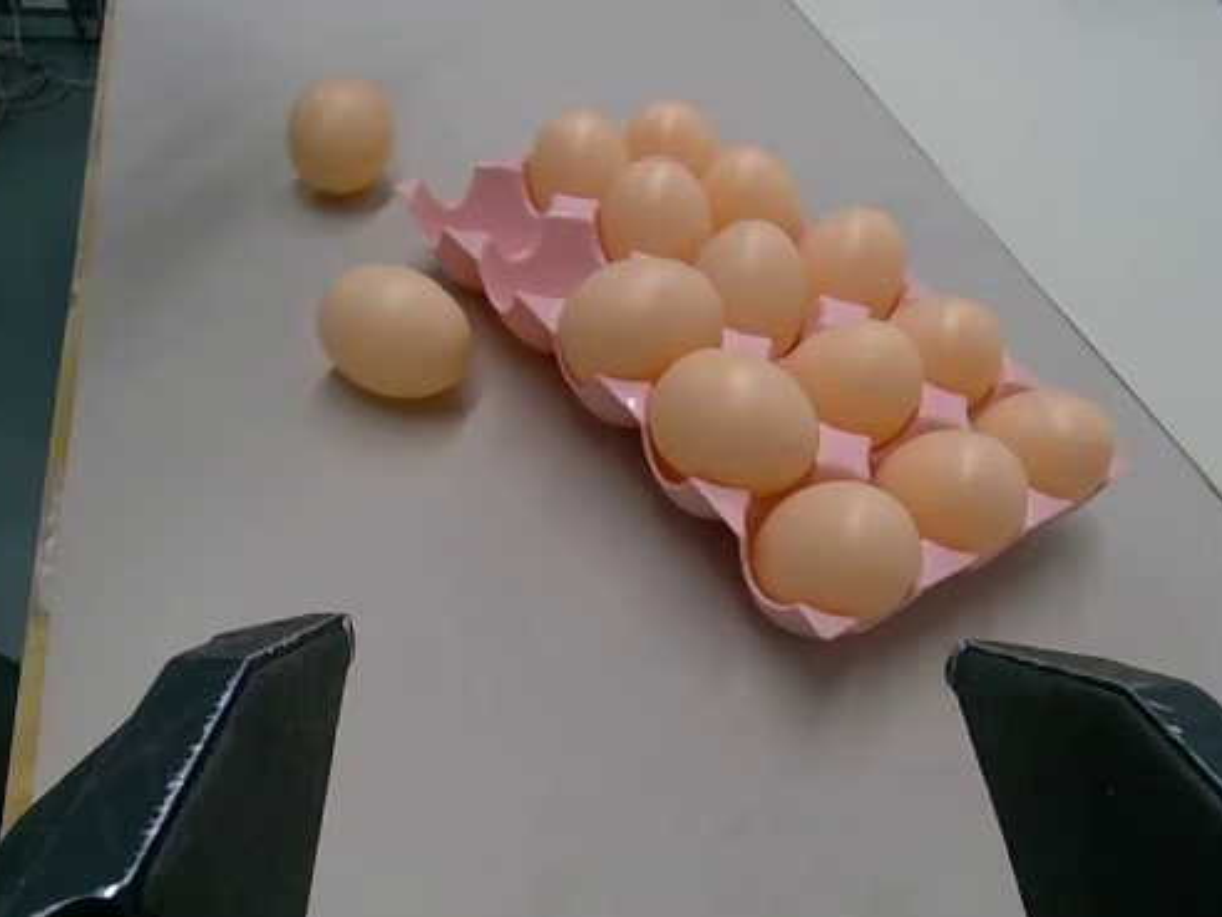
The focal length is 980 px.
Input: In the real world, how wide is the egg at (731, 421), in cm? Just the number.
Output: 4.7
